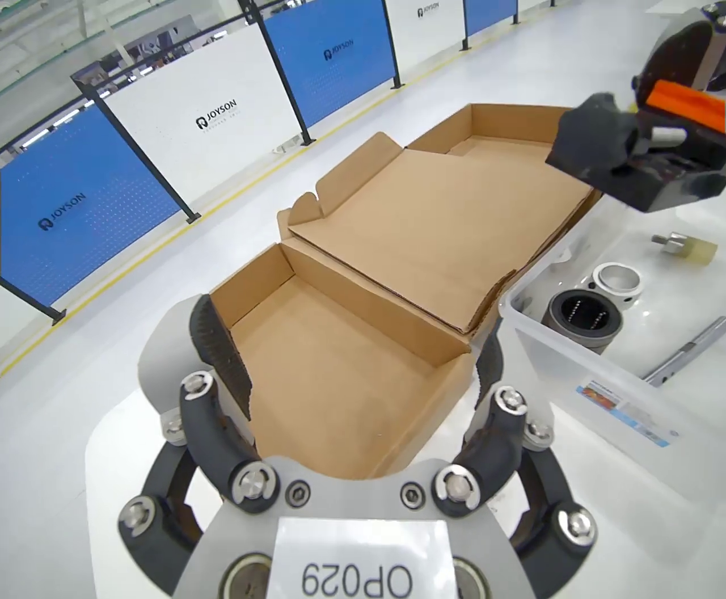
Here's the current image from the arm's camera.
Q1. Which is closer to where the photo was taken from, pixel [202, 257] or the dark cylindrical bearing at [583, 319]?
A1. dark cylindrical bearing at [583, 319]

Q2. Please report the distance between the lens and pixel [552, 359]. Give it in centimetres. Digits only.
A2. 18.5

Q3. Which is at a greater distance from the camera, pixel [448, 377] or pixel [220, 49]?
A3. pixel [220, 49]

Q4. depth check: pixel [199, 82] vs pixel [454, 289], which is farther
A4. pixel [199, 82]

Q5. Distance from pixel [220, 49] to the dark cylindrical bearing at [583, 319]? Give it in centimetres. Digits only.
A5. 320.8

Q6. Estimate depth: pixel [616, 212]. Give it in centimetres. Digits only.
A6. 28.3

